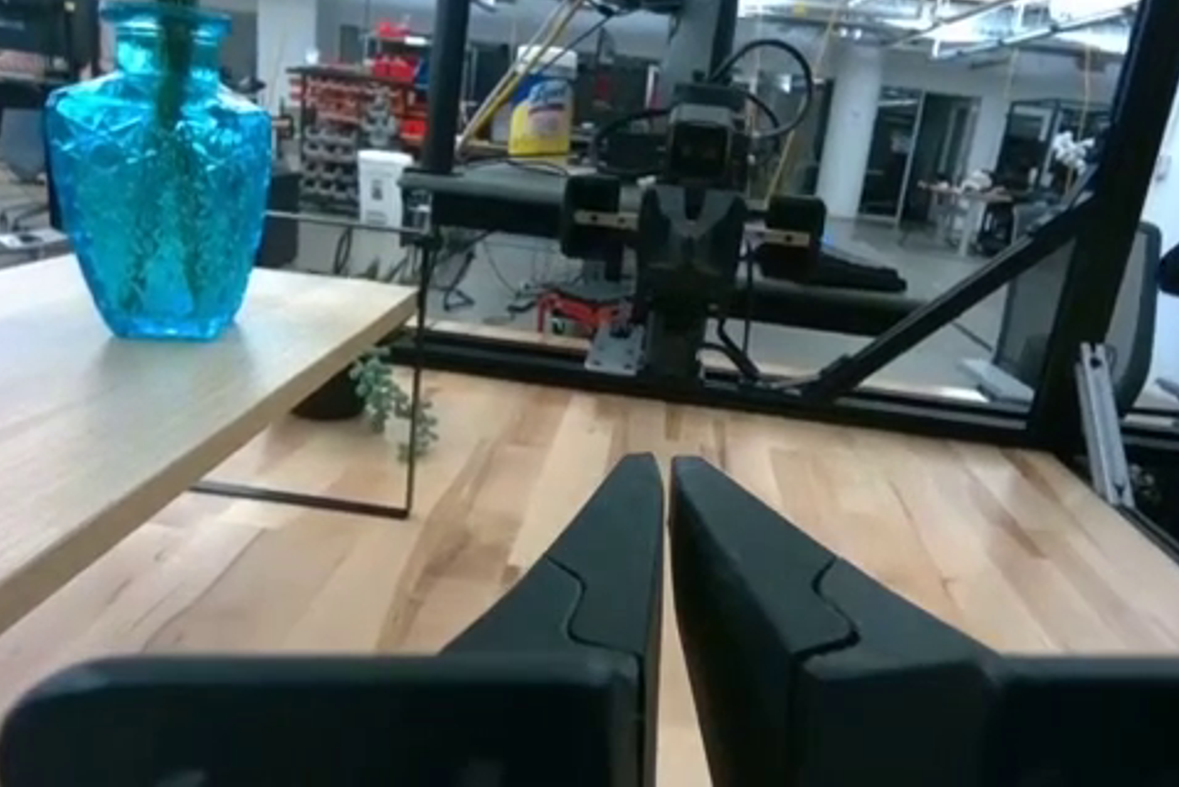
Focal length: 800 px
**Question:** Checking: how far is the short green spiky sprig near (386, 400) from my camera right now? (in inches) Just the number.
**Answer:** 24.3

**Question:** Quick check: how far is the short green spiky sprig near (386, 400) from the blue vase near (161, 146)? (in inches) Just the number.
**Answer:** 13.3

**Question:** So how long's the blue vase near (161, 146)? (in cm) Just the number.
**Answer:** 12.6

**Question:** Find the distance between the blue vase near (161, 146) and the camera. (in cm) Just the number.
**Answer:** 30.1

